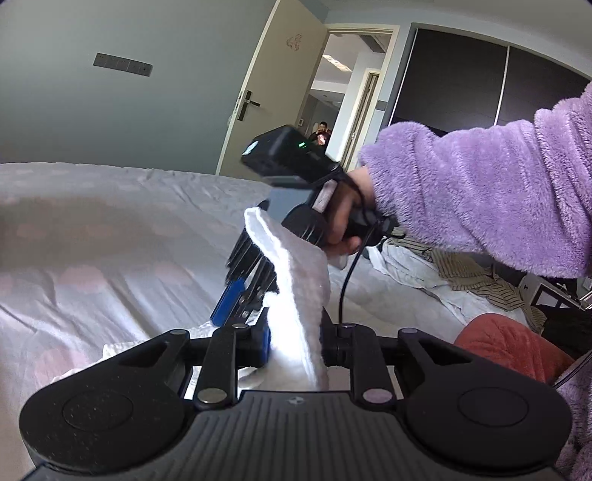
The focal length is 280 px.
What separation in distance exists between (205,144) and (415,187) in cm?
203.6

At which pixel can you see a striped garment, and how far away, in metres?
[472, 269], 0.698 metres

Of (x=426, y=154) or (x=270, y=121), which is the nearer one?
(x=426, y=154)

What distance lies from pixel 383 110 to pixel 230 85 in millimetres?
1229

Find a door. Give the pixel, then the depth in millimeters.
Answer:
(271,88), 2131 millimeters

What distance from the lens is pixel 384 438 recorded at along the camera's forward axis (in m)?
0.043

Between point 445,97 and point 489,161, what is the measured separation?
2.034 metres

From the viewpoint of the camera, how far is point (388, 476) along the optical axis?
0.033 meters

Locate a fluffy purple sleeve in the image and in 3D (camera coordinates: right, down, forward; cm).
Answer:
[483, 191], at (18.1, -4.9, 22.8)

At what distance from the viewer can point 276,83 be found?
214.9cm

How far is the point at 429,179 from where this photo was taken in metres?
0.255

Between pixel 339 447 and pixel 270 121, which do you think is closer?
pixel 339 447

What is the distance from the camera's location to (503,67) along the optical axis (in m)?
1.373

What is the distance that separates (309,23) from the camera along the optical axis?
2071 millimetres

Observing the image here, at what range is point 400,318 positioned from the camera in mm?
534

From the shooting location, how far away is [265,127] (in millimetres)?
2283

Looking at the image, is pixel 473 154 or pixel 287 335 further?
pixel 473 154

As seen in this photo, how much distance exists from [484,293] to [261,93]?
6.964 feet

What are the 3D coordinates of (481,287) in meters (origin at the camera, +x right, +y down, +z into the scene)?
(0.527, 0.130, 0.669)

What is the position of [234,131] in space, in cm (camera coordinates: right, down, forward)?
(-48.2, -85.5, 206.6)
